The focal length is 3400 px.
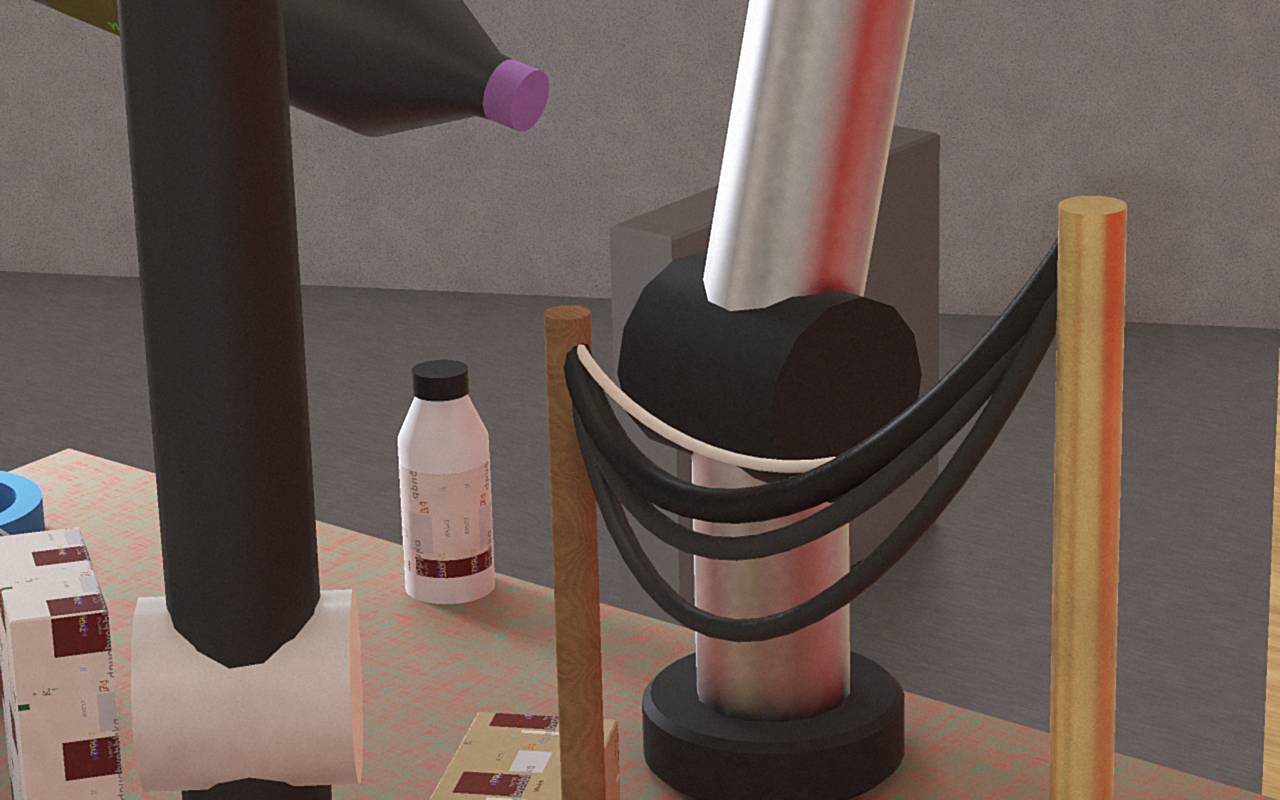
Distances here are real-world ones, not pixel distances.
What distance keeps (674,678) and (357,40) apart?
0.340 meters

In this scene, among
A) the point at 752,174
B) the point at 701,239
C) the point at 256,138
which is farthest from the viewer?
the point at 701,239

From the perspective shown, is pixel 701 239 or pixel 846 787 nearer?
pixel 846 787

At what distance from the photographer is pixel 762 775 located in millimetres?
1566

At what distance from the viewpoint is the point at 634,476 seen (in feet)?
4.052

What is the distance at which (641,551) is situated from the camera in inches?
49.43

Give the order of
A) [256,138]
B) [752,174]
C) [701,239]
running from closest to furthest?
1. [256,138]
2. [752,174]
3. [701,239]

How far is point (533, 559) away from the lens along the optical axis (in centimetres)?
427.9

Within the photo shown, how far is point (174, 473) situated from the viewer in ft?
4.357

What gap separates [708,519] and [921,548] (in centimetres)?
310.0

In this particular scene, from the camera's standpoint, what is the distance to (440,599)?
181.6cm

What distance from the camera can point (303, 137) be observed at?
530.3 centimetres

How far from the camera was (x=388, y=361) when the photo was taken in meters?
5.021

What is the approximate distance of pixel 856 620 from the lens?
4.071 metres

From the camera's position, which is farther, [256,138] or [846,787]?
[846,787]

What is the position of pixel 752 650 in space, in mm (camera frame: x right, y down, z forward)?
(52, 116, 1574)

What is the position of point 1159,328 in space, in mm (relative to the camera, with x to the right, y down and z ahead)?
(775, -107, 5074)

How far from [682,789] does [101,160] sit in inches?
155.28

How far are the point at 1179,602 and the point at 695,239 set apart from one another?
2.529ft

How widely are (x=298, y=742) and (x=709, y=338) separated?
0.295m

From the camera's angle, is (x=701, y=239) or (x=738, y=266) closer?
(x=738, y=266)

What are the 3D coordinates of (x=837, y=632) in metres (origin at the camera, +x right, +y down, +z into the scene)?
(0.092, 0.108, 1.586)

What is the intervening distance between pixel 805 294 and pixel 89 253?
159.39 inches
